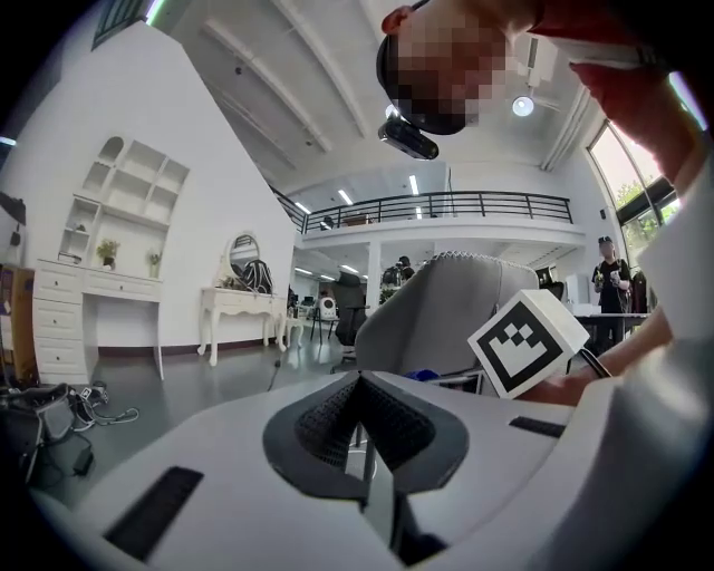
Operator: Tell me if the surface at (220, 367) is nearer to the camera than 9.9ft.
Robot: yes
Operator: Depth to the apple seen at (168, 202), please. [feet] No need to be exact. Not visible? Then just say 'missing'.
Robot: missing
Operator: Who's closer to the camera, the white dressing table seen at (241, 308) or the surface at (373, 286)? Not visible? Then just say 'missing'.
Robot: the white dressing table seen at (241, 308)
